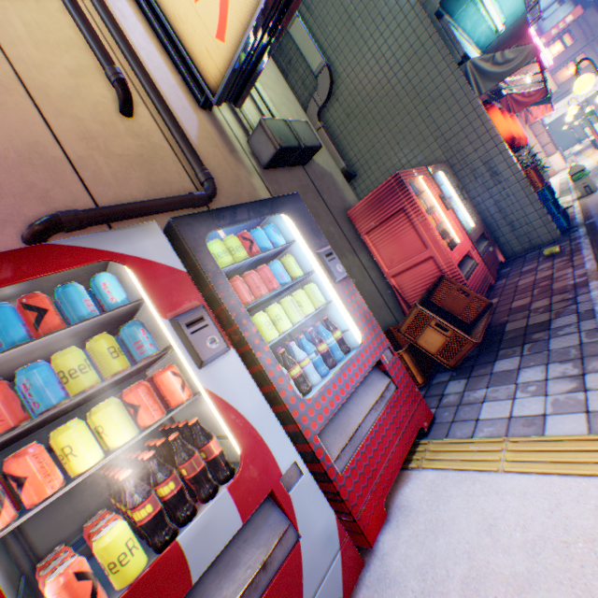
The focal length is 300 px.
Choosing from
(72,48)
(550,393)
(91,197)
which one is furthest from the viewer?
(72,48)

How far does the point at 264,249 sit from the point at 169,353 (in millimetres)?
966

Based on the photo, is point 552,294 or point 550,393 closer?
point 550,393

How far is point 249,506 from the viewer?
1.29m

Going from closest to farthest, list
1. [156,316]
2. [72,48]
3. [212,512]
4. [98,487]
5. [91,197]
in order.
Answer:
[212,512] < [156,316] < [98,487] < [91,197] < [72,48]

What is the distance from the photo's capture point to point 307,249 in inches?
87.4

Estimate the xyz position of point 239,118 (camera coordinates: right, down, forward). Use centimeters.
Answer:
(-75, -228, 378)

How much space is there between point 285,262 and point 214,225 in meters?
0.65

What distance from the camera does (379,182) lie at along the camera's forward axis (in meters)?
6.27

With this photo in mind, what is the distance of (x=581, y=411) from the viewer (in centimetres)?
170

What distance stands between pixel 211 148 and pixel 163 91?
729 millimetres

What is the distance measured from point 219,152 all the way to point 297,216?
173cm

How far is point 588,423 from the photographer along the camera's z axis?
1605mm

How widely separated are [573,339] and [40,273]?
3359 mm

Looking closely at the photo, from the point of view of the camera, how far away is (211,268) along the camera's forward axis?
5.29 ft

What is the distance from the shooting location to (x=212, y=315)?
151 cm

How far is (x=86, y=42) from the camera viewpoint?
279cm

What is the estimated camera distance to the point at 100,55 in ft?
8.56

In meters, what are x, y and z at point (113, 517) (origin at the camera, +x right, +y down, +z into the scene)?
(-0.74, 0.87, 1.19)

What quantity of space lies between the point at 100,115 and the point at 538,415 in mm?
4026

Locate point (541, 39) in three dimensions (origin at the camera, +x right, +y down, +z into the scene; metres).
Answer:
(28.31, -30.27, 34.91)

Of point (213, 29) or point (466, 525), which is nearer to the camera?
point (466, 525)
